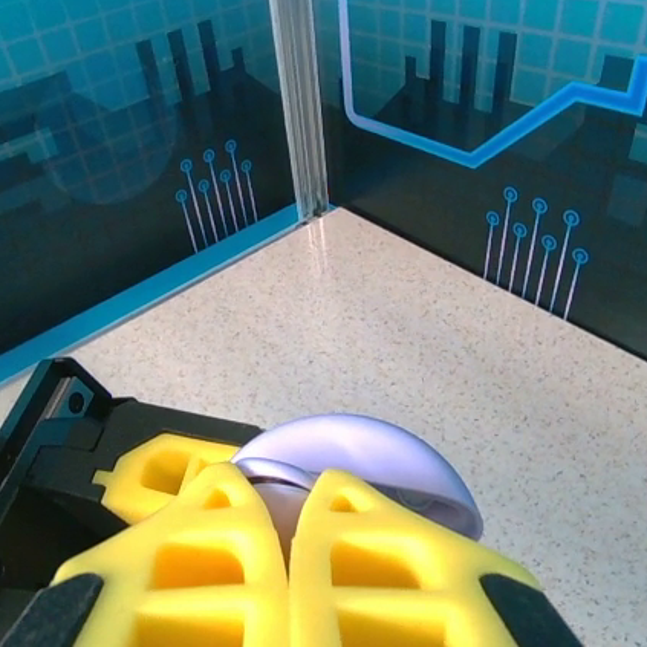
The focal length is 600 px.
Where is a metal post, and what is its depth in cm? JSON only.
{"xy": [294, 66], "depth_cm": 83.0}
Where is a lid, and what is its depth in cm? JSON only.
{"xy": [378, 461], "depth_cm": 10.4}
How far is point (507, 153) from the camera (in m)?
0.647
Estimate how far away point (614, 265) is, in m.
0.602
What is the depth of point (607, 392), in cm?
59.1
